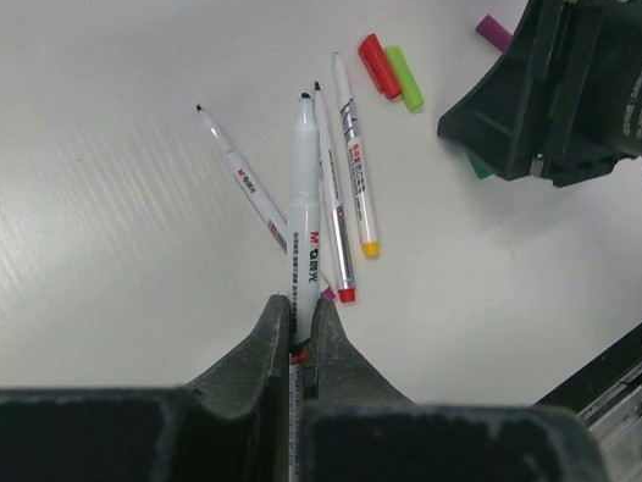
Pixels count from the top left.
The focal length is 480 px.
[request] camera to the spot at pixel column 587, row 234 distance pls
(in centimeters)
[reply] About 35 centimeters.
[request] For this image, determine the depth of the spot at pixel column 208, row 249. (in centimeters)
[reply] Its depth is about 26 centimeters.
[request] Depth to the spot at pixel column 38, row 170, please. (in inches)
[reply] Approximately 9 inches.
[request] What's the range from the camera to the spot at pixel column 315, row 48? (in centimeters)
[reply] Maybe 30 centimeters.
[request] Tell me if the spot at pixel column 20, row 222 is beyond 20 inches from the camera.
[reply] no
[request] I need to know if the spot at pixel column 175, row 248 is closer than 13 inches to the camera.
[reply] yes
